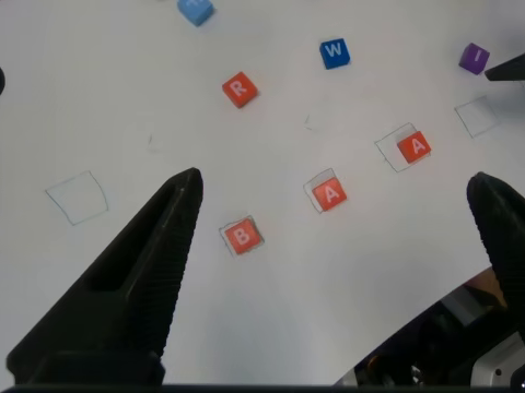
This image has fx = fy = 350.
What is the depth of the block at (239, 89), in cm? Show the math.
Actual size: about 3.3 cm
Opposite edges: (232, 79), (249, 101)
Size in the image = sqrt((249 - 232)^2 + (101 - 79)^2) = 28 px
Depth = focal length * actual size / size in the image = 350 * 3.3 / 28 = 41.2 cm
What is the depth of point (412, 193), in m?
0.442
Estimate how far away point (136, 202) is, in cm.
39.4
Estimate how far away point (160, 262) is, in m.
0.093
